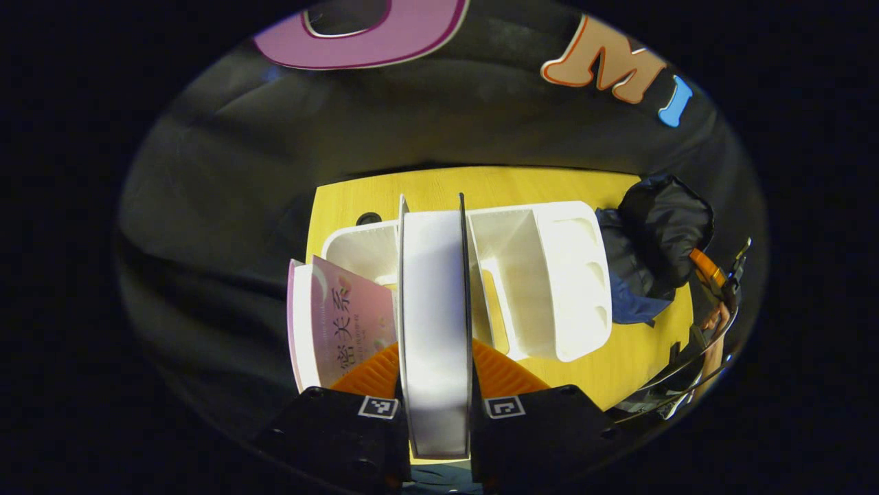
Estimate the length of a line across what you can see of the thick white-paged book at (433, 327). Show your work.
True span ≈ 3.7 cm
Opposite edges: (397, 329), (471, 326)
Span in pixels = √((471 − 397)² + (329 − 326)²) = 74 px
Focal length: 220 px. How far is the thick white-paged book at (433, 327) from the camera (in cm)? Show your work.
Depth = focal length × true span / span in pixels = 220 × 3.7 / 74 = 11.0 cm
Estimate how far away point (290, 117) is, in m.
0.23
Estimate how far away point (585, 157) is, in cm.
44.8
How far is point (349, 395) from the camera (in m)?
0.07
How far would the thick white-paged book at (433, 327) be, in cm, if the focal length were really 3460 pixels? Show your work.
Depth = focal length × true span / span in pixels = 3460 × 3.7 / 74 = 173.0 cm
